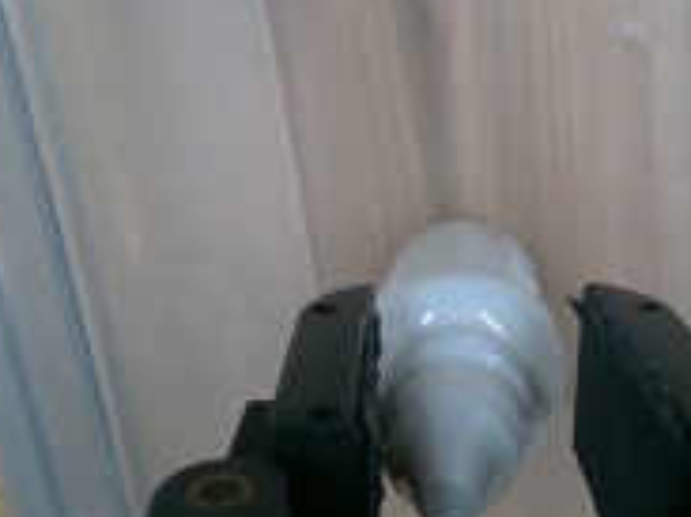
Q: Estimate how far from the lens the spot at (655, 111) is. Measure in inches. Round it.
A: Approx. 6 in
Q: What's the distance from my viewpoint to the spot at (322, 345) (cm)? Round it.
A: Approx. 9 cm
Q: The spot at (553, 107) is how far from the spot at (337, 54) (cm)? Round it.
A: Approx. 4 cm
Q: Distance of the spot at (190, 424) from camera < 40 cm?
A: Yes
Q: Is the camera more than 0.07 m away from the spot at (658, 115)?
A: Yes
